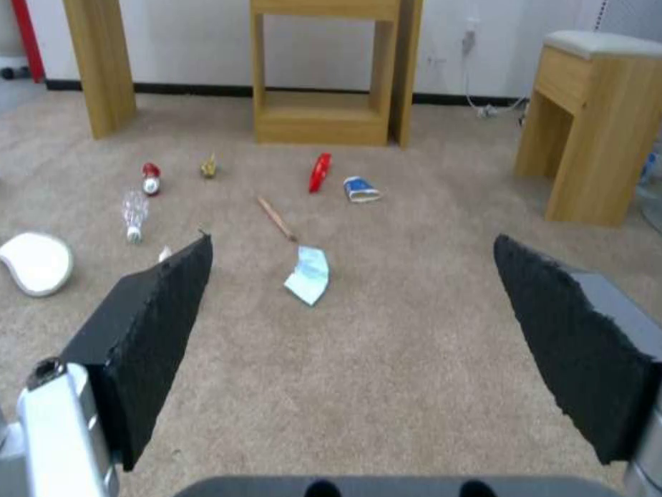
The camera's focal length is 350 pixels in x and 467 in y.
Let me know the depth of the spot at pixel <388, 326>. 0.753 m
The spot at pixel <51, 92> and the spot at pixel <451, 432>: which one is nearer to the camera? the spot at pixel <451, 432>
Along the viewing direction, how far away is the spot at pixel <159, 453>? 0.531 m
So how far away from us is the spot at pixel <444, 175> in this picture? 1.363 m
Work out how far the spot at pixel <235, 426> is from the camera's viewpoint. 0.571 m
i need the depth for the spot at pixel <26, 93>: 1.873 m
